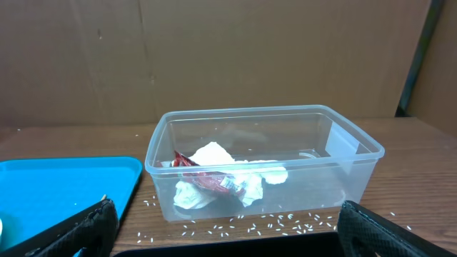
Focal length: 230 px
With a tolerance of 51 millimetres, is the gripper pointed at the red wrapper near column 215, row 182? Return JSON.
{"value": false}
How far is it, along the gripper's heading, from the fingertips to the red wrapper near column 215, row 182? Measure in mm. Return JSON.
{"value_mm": 168}
